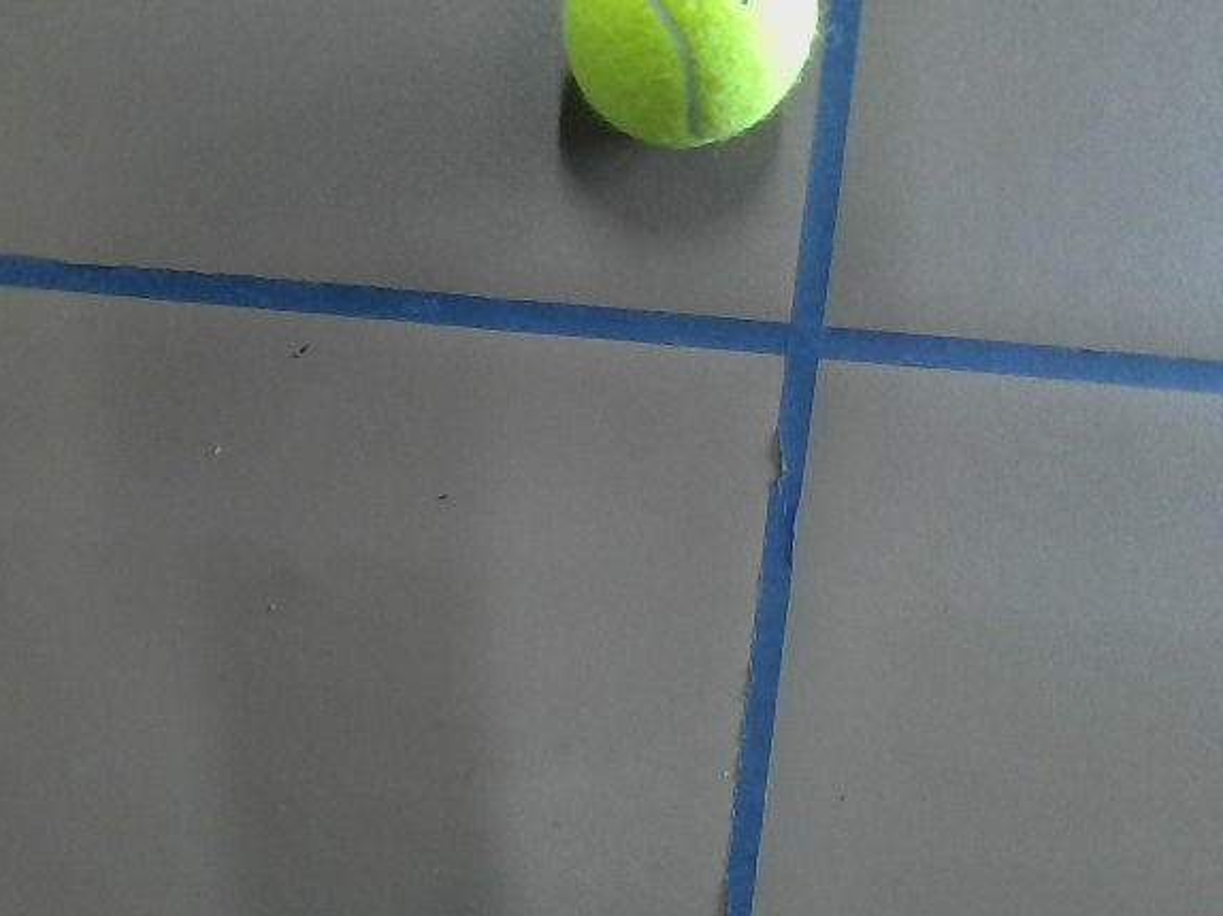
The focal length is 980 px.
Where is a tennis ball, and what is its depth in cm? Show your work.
Position in the image: (680, 73)
Edge pixels: (574, 74), (800, 74)
Span in pixels = 800 - 574 = 226 px
True span ≈ 6.0 cm
Distance from the camera = focal length × true span / span in pixels = 980 × 6.0 / 226 = 26.0 cm
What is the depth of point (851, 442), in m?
0.31
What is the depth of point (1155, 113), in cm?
29.9
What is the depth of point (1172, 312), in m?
0.30
